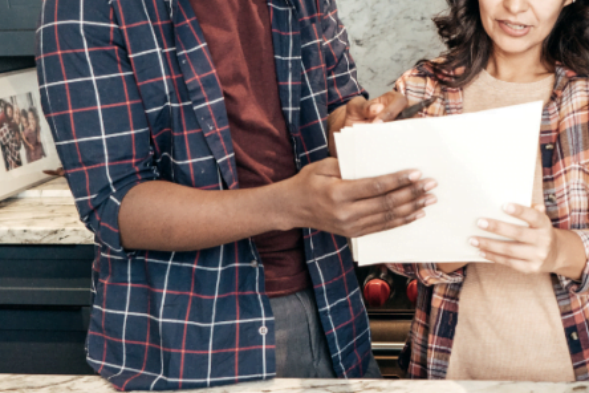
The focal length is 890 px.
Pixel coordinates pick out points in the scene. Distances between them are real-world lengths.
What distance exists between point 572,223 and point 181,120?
62cm

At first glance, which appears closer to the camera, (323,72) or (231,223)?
(231,223)

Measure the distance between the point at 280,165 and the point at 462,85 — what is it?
13.8 inches

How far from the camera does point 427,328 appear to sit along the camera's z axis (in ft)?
4.85

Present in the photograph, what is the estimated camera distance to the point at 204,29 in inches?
52.3

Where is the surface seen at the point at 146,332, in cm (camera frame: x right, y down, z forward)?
(-19, 18, 126)

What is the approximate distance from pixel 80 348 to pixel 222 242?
1.45 metres

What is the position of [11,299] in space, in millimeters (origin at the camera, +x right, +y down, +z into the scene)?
(-720, 259, 2468)

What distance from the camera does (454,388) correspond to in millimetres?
1105

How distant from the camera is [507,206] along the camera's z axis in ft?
3.63

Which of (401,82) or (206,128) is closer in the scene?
(206,128)

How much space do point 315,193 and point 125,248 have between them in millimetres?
312

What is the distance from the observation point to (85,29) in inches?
47.0

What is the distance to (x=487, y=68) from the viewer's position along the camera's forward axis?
1502 millimetres

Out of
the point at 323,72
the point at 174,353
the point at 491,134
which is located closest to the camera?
the point at 491,134

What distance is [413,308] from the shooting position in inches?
91.2

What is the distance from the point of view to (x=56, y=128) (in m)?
1.22

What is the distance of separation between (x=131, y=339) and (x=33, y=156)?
1.72 meters

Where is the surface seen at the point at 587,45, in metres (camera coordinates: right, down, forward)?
(0.49, -0.25, 1.44)

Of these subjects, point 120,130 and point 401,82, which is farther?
point 401,82

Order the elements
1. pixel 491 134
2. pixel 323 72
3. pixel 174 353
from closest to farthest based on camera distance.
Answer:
pixel 491 134 < pixel 174 353 < pixel 323 72

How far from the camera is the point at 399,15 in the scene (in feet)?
8.93

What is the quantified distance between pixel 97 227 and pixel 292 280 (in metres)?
0.32
